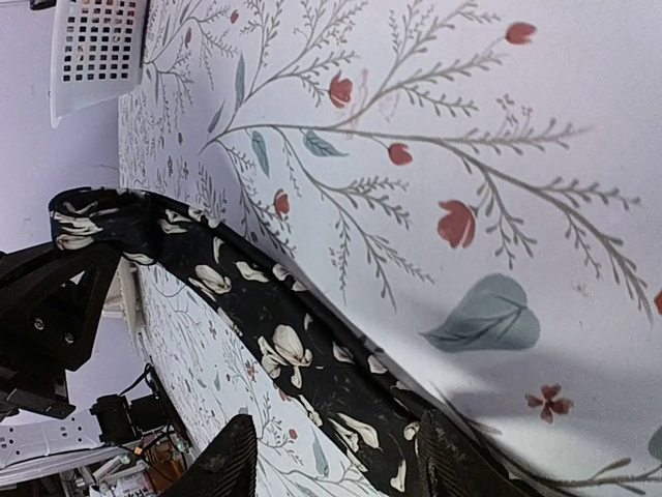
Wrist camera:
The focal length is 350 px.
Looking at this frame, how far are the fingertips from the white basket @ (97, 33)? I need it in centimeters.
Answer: That's about 41 cm.
